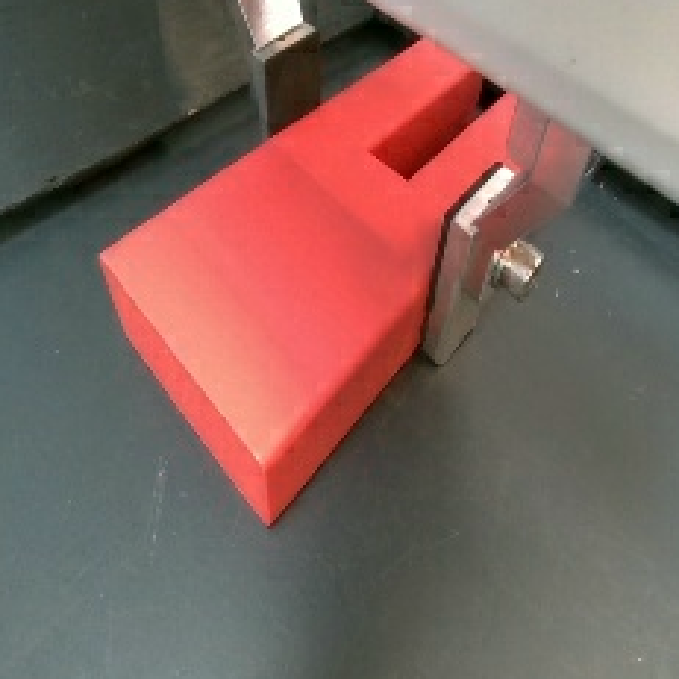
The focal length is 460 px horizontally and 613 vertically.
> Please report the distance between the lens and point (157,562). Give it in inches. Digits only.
4.0
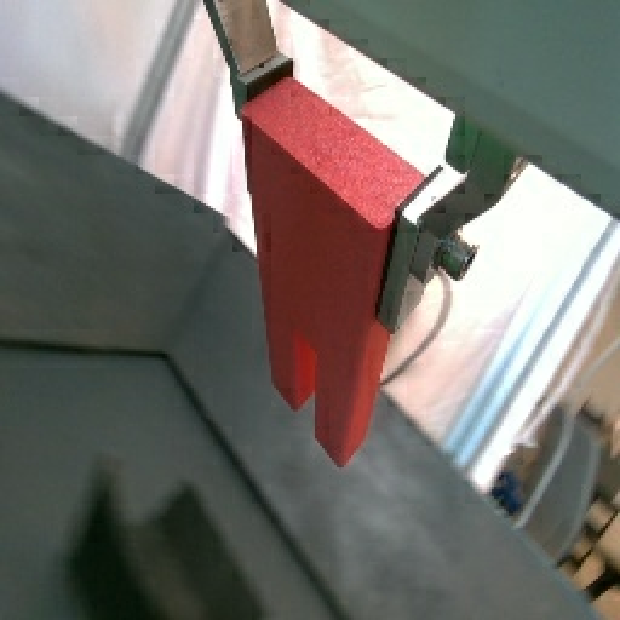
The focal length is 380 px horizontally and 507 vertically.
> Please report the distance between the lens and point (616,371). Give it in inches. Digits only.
105.8
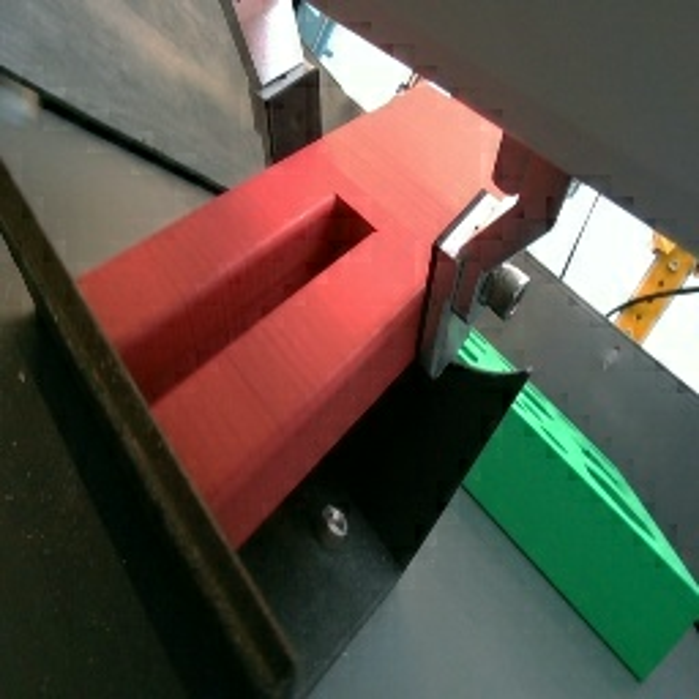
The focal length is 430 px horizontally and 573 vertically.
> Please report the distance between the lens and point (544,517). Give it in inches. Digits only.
10.0
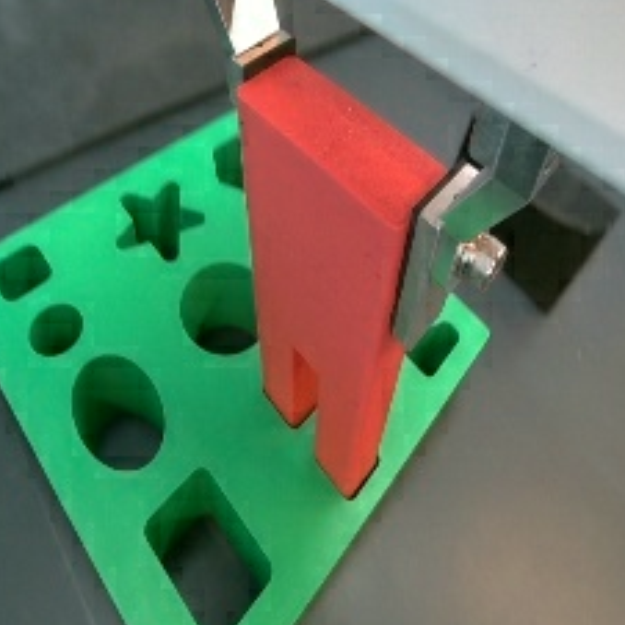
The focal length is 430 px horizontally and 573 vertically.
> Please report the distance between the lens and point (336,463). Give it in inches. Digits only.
7.8
